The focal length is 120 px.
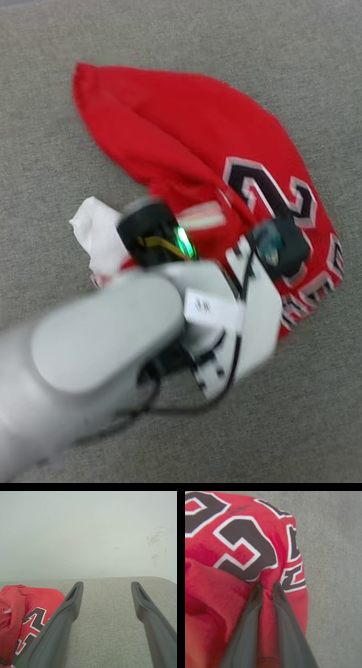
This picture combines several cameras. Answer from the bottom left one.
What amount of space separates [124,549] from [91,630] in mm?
456

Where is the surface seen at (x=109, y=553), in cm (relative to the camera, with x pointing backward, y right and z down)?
(-59.2, 10.6, -13.2)

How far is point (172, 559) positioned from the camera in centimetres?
58.9

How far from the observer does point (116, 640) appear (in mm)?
219

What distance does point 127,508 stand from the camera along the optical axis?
495 mm

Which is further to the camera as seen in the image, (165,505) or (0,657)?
(165,505)

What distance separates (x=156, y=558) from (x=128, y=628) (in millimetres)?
499

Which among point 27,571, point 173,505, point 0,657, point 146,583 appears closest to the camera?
point 0,657

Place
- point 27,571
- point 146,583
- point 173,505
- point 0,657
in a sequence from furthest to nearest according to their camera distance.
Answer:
point 27,571 → point 173,505 → point 146,583 → point 0,657

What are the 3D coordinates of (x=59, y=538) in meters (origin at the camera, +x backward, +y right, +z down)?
(-0.572, -0.133, -0.189)

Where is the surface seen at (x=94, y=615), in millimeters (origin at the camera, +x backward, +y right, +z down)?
(-273, 13, 83)

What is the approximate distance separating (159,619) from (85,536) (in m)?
0.55

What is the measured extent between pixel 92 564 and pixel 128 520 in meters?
0.27

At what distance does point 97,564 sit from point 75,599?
1.781 ft

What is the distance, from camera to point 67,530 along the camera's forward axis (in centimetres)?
55.3

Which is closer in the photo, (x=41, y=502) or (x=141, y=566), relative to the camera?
(x=41, y=502)

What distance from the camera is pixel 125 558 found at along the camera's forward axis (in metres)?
0.60

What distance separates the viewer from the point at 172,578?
645 millimetres

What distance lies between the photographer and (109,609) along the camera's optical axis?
0.29 metres

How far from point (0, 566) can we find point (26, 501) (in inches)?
13.48

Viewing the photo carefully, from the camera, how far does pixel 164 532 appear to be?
1.734 ft

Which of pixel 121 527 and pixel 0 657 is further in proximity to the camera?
pixel 121 527

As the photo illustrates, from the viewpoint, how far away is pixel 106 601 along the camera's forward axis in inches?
12.46
